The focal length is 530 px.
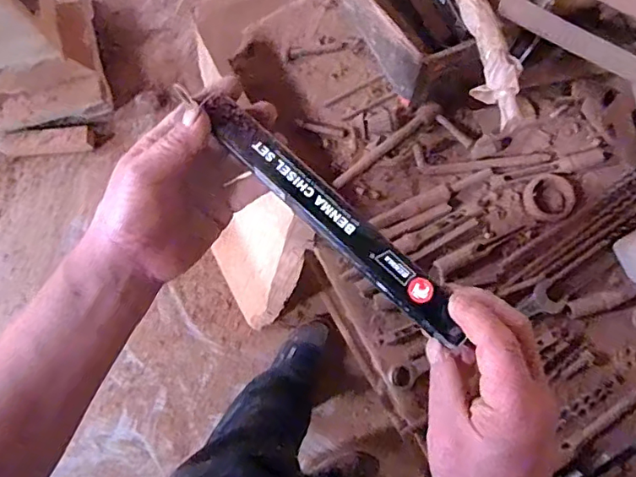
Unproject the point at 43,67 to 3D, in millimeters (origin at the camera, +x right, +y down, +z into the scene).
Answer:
(-669, -418, 1300)

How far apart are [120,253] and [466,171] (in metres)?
0.408

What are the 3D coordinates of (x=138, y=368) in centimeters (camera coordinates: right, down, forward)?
(-42.9, 30.8, 131.4)

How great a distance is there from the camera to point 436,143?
0.616 m

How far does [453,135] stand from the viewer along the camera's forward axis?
61.4 cm

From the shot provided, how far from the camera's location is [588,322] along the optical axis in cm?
58.3

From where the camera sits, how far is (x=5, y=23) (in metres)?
1.159

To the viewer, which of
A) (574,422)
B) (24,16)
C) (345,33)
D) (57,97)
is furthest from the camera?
(57,97)

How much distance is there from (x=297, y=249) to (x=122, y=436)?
0.896 metres

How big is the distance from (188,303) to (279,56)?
83.0cm

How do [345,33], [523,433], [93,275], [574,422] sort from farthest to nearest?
[345,33] → [574,422] → [93,275] → [523,433]

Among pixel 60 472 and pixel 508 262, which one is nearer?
pixel 508 262

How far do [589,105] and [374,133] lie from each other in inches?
10.06

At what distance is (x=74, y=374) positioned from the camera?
35.6cm

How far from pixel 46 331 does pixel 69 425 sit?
0.238 feet

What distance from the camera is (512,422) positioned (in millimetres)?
286

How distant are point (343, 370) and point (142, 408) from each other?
0.487m

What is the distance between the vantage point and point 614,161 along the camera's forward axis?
602 mm

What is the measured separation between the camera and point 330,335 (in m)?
1.281

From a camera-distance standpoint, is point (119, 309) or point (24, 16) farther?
point (24, 16)

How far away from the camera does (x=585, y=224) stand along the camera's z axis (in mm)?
597

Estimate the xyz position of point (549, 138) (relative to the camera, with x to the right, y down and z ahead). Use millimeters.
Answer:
(275, -120, 618)
